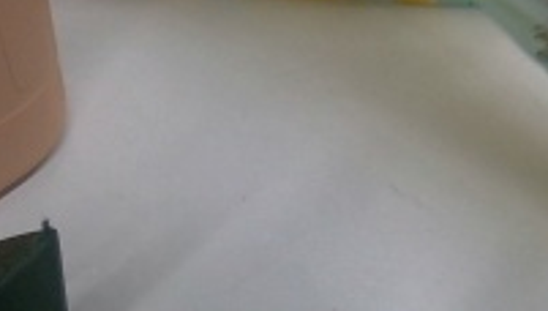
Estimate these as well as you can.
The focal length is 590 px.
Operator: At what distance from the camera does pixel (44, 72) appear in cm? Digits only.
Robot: 14.8
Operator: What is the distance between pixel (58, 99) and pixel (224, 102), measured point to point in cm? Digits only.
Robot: 4.9
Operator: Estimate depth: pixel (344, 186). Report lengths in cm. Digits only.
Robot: 16.7
